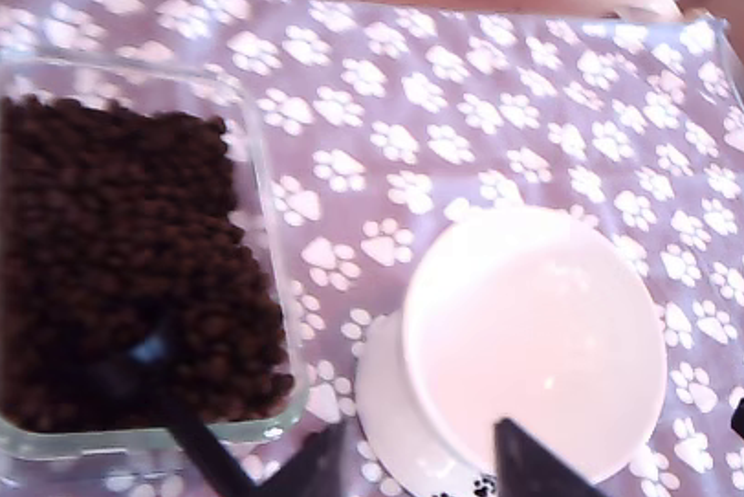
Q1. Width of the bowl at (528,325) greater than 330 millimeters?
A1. No.

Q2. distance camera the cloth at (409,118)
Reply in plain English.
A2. From the lens, the cloth at (409,118) is about 535 millimeters away.

